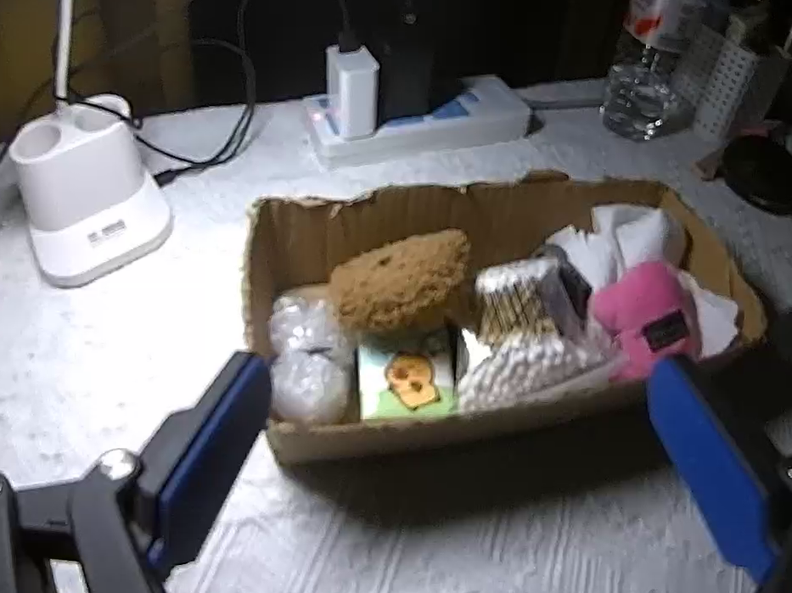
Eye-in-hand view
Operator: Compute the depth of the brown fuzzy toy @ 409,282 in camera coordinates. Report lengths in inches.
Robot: 9.0 in.
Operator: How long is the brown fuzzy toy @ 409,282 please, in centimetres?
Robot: 6.6 cm.
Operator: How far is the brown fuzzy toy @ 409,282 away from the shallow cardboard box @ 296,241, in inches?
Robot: 3.4 in.
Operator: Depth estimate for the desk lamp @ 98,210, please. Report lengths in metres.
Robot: 0.299 m.
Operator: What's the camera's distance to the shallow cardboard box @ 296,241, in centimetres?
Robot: 27.9 cm.
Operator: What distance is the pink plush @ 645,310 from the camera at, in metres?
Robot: 0.267 m.
